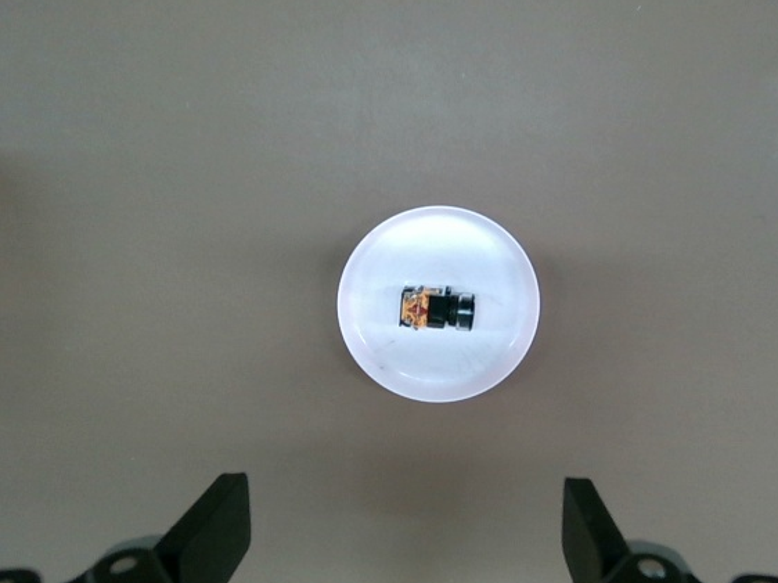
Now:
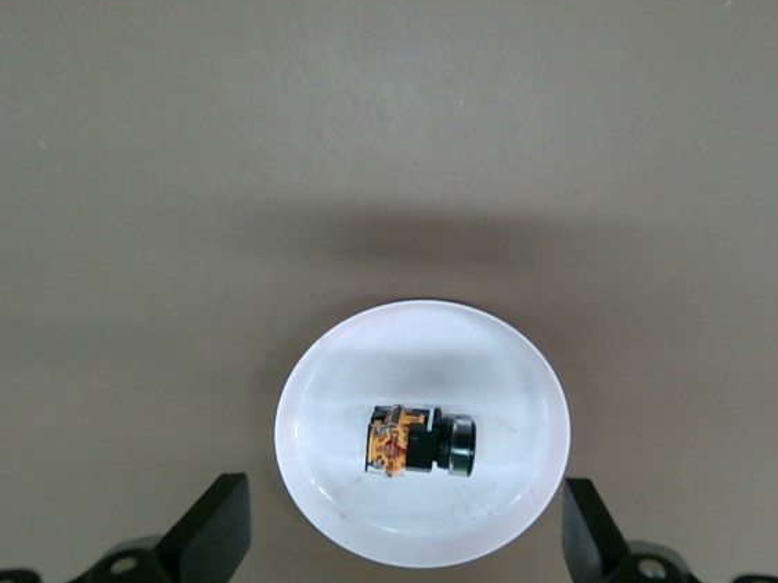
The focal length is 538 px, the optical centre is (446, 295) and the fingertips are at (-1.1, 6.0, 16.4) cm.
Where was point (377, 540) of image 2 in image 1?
[407, 385]
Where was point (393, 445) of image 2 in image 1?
[418, 307]
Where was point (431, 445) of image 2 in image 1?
[444, 307]
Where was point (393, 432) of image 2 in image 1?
[419, 298]
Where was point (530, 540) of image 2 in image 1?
[513, 389]
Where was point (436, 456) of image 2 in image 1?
[447, 316]
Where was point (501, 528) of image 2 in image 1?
[493, 375]
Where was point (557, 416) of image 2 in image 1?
[531, 296]
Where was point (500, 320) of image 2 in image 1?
[495, 223]
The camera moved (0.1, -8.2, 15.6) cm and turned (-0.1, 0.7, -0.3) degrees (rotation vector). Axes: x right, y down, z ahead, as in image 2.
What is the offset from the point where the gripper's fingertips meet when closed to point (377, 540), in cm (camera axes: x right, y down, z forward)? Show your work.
In image 1: (407, 385)
Lens distortion: small
Corrected for the turn = (407, 385) rotated by (0.1, -0.7, 0.3) degrees = (400, 384)
Parallax in y = 384 - 540 = -156 px
Pixels from centre = 384 - 295 = 89 px
Depth = (focal length * move down - pixels from centre * move ahead) / parallax = (538 * (-8.2) - 89 * 15.6) / (-156) = (-4411.6 - 1388.4) / (-156) = -5800 / (-156) = 37.2 cm
Right of the camera ~ -4.8 cm
Down from the camera ~ 17.1 cm
Offset = (right, down, depth) - fingertips = (-4.8, 17.1, 37.2) - (-1.1, 6.0, 16.4) = (-3.7, 11.1, 20.8) cm
Would the fingertips close on that exact spot? no
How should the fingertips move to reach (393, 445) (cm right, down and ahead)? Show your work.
In image 1: (418, 307)
Lens distortion: small
Corrected for the turn = (418, 307) rotated by (0.1, -0.7, 0.3) degrees = (411, 306)
Parallax in y = 306 - 445 = -139 px
Pixels from centre = 306 - 295 = 11 px
Depth = (focal length * move down - pixels from centre * move ahead) / parallax = (538 * (-8.2) - 11 * 15.6) / (-139) = (-4411.6 - 171.6) / (-139) = -4583.2 / (-139) = 33.0 cm
Right of the camera = (x - centre x) * depth / focal length = (393 - 446) * 33.0 / 538 = -3.3 cm
Down from the camera = (y - centre y) * depth / focal length = (445 - 295) * 33.0 / 538 = 9.2 cm
Offset = (right, down, depth) - fingertips = (-3.3, 9.2, 33.0) - (-1.1, 6.0, 16.4) = (-2.2, 3.2, 16.6) cm
Would the fingertips close on that exact spot? no
